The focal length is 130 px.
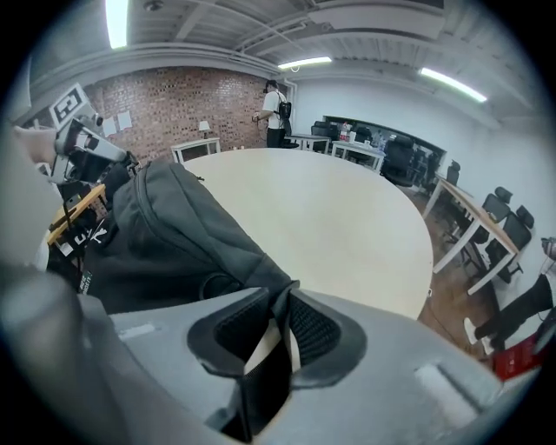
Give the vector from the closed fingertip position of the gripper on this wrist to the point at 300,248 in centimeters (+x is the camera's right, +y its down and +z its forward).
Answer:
(3.3, -2.2, 6.1)

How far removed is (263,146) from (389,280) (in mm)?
4413

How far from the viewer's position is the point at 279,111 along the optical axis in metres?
1.546

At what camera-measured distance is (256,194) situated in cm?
28.5

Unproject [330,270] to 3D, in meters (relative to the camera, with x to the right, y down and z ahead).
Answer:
(0.059, 0.053, 0.142)

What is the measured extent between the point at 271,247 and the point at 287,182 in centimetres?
22.1

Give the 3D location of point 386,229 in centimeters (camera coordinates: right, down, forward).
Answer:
(19.1, 0.8, 19.8)

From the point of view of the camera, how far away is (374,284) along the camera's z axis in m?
0.123

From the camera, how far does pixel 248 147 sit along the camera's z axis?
10.893 ft

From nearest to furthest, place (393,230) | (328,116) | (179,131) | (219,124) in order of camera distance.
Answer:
(393,230)
(179,131)
(219,124)
(328,116)

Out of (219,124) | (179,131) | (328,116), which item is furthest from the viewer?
(328,116)

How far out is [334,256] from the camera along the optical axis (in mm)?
157

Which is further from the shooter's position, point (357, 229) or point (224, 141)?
point (224, 141)

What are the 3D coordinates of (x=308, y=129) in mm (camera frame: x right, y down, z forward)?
(940, -3084, 3679)

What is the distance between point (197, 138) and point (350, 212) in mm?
3271

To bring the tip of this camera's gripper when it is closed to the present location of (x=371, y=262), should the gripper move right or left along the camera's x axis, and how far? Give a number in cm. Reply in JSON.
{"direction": "right", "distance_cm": 12.7}

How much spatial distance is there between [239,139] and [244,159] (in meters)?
3.238

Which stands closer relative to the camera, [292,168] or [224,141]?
[292,168]

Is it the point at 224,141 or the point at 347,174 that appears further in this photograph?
the point at 224,141

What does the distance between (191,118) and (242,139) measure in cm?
141.9

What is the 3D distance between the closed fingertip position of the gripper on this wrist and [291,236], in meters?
0.088

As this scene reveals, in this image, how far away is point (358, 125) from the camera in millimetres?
2823

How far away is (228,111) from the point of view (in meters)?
2.385

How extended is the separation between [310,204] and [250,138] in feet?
12.803

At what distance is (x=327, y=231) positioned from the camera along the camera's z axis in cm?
19.4

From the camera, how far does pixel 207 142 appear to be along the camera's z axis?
6.497 ft
